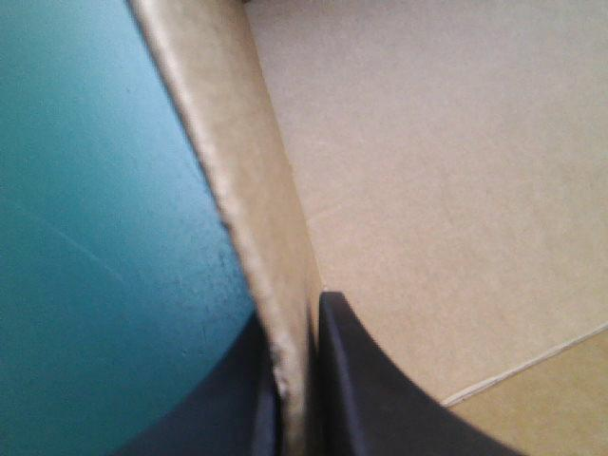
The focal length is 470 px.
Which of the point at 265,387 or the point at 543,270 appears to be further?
the point at 543,270

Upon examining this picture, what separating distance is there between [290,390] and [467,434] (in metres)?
0.03

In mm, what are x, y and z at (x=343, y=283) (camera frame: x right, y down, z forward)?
(19, 34, 203)

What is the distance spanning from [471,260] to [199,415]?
0.17 meters

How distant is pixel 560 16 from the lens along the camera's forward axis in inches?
7.66

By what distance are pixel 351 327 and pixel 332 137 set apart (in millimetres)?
112

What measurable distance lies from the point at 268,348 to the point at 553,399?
0.17m

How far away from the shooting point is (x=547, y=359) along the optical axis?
8.48 inches

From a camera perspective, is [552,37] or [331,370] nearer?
[331,370]

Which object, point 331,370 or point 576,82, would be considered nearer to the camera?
point 331,370

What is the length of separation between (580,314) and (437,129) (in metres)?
0.11

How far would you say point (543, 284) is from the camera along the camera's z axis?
212 mm

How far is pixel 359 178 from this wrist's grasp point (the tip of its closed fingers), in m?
0.09

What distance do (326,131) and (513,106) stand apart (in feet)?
0.26

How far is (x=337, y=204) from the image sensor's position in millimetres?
199

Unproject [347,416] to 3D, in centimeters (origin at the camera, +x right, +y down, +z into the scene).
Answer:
(0.7, 3.0, 6.8)

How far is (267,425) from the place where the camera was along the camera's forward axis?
6.6 centimetres

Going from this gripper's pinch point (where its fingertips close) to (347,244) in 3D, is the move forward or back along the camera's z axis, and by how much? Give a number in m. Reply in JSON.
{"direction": "forward", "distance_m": 0.081}

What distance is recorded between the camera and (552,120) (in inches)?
7.89

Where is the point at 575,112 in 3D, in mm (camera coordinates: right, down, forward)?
(116, -39, 201)

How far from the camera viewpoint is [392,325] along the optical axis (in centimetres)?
20.7

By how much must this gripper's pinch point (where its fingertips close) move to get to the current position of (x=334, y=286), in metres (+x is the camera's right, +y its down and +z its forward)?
(0.013, 0.004, 0.082)

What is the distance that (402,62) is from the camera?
193mm

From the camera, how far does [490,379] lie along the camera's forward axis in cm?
21.5
